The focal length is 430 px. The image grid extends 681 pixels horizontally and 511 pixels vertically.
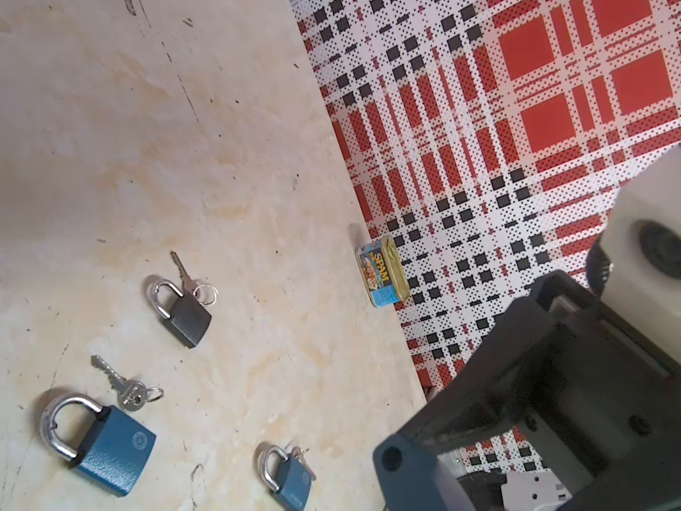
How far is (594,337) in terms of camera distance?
151 millimetres

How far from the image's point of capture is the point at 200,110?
18.04 inches

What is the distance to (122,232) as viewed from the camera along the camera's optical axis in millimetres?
335

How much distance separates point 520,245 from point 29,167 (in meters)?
0.666

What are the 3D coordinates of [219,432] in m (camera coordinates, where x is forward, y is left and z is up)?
(0.346, 0.093, -0.131)

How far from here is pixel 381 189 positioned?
81.2 cm

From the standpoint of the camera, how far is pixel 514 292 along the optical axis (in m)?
0.744

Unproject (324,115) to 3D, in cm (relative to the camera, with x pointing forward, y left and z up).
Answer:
(74.2, 2.0, 21.3)

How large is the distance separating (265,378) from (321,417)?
9.3 cm

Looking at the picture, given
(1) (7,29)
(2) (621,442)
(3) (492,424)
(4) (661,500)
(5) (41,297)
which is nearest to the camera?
(4) (661,500)

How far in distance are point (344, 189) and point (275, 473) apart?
1.478 feet

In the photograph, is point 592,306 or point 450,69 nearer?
point 592,306

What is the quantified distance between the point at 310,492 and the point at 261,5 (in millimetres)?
600

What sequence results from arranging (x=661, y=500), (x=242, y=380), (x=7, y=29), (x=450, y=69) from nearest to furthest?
(x=661, y=500), (x=7, y=29), (x=242, y=380), (x=450, y=69)

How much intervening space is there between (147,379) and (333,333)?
0.881 feet

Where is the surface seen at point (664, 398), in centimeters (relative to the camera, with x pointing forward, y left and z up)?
(13.1, -11.0, -4.5)

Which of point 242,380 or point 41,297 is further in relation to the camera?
point 242,380

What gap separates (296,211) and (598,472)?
17.71 inches

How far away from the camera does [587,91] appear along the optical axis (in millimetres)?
655

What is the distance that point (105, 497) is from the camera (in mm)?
264

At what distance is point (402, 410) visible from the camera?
0.657 meters

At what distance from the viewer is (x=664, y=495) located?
112mm

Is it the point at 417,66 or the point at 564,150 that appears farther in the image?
the point at 417,66
